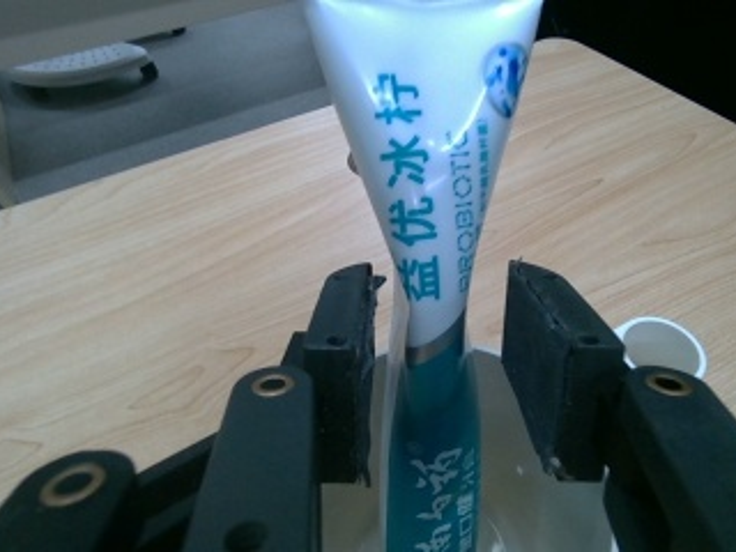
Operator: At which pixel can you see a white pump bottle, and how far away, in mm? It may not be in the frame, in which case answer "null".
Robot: null
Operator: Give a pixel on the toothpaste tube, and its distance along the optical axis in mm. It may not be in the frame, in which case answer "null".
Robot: column 424, row 173, 70 mm
